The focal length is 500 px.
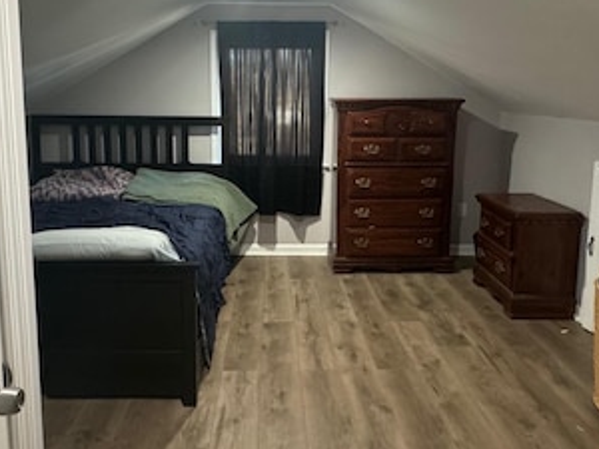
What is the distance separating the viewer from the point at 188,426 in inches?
91.4

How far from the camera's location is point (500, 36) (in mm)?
2515

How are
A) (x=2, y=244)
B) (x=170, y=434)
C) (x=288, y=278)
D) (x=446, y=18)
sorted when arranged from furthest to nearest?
(x=288, y=278)
(x=446, y=18)
(x=170, y=434)
(x=2, y=244)

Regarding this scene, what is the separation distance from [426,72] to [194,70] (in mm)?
2025

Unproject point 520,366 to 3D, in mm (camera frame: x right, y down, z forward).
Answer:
(1166, 723, 2882)

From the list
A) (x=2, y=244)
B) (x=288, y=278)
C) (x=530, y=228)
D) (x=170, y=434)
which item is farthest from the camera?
(x=288, y=278)

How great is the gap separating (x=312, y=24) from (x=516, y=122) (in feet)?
6.22

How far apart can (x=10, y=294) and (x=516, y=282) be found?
10.2 ft

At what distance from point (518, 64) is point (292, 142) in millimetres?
2021

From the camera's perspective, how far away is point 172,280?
240cm

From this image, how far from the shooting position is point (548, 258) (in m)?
3.42

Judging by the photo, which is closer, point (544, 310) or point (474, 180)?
point (544, 310)

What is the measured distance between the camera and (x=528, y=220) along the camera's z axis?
11.0ft

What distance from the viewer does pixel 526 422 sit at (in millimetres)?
2425

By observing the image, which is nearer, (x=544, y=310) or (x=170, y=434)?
(x=170, y=434)

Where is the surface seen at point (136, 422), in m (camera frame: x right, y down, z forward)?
(-0.74, 0.86, 2.35)

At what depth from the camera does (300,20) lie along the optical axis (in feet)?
13.6

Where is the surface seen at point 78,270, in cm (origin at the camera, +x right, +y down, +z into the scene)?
(-103, 19, 234)

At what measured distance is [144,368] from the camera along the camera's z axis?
2.46 metres

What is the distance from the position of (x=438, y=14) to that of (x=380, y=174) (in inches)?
58.6

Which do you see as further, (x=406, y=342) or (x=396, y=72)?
(x=396, y=72)

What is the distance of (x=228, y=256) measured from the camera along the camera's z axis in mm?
3902

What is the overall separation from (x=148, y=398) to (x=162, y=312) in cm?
44
